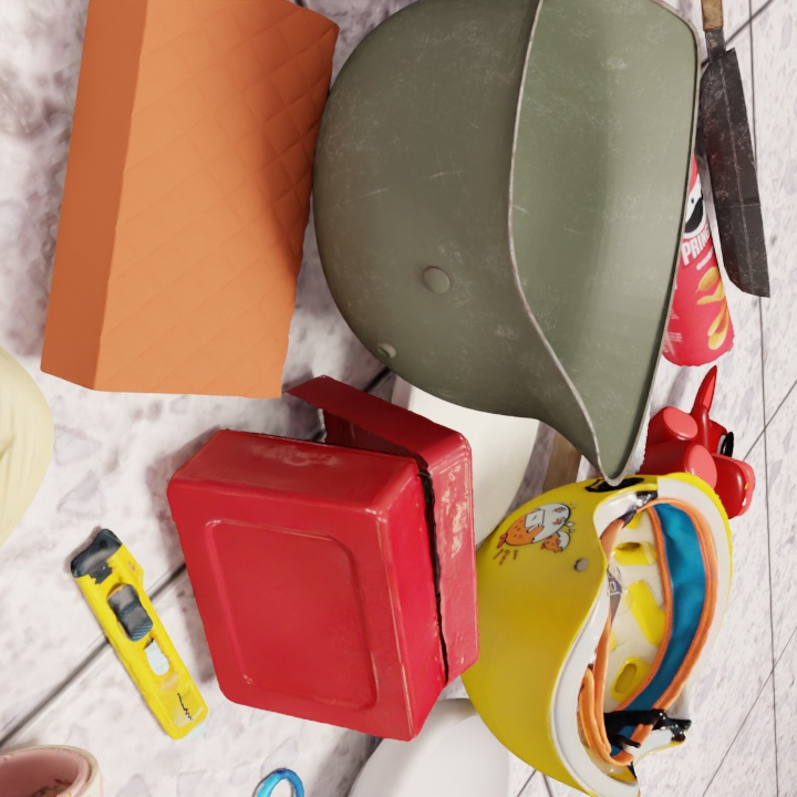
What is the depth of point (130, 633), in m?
0.516
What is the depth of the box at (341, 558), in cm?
53.4
